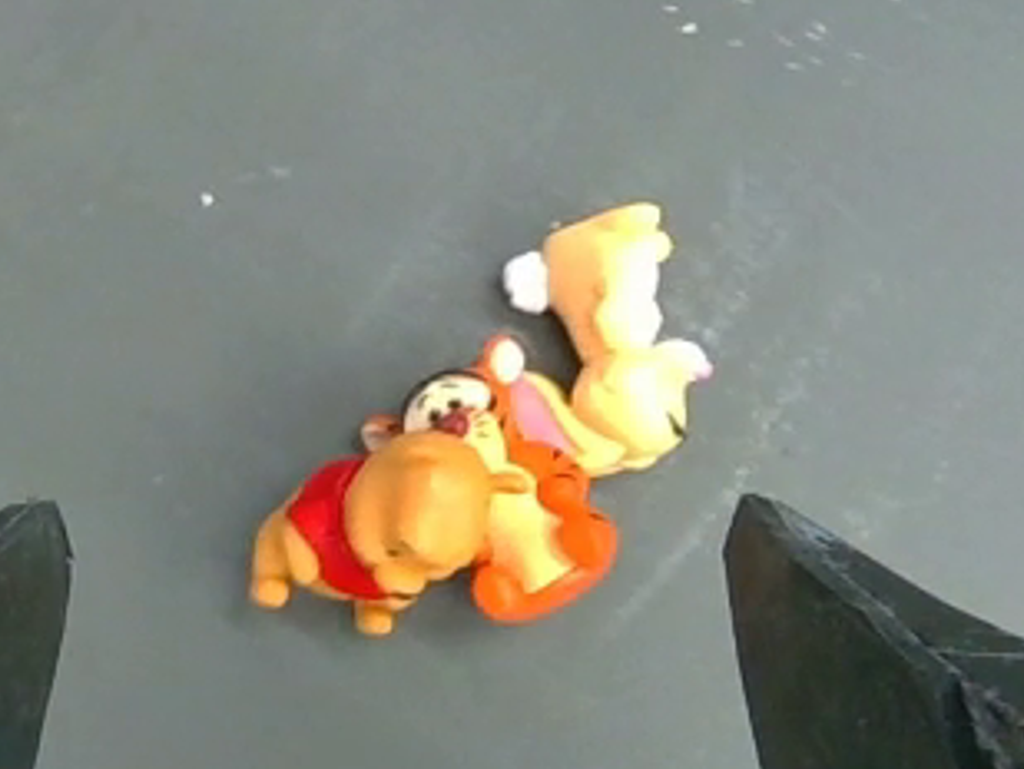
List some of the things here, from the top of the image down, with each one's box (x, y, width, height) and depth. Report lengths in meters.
1. yellow toy figurine: [504, 202, 208, 275], 0.243 m
2. Winnie the Pooh figurine: [249, 428, 285, 208], 0.218 m

